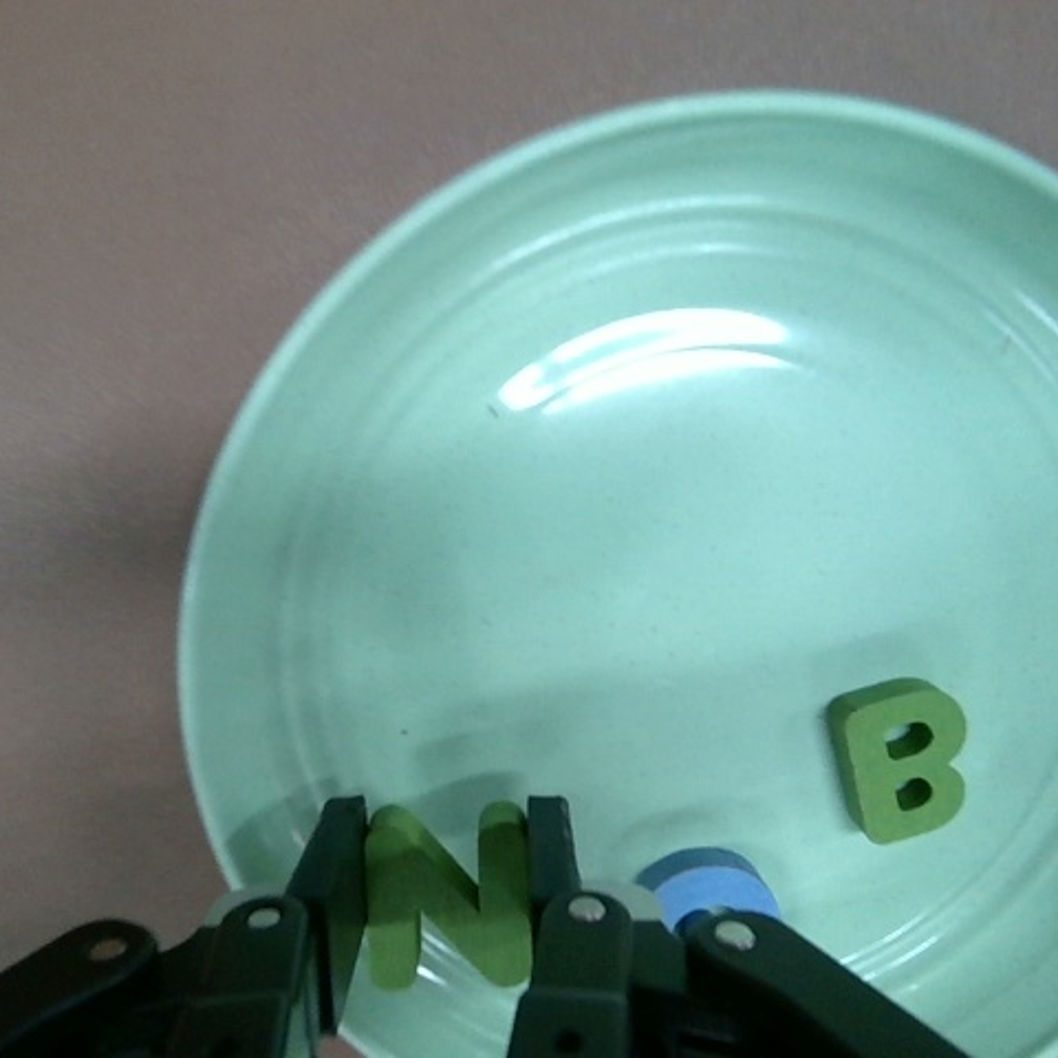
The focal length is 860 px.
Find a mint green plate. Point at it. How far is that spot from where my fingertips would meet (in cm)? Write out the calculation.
Where the fingertips would meet: at (444, 843), depth ≈ 16.4 cm
Mint green plate: at (728, 413), depth ≈ 16.4 cm
Ahead = object depth - fingertip depth = 16.4 - 16.4 = 0.0 cm
Right of the fingertips ≈ 5.4 cm
Down from the fingertips ≈ -8.3 cm
Straight-line distance = √(ahead² + right² + down²) = √(0.0² + 5.4² + (-8.3)²) = 9.9 cm
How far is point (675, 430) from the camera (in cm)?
16.4
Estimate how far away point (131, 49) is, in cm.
15.4
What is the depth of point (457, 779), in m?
0.173
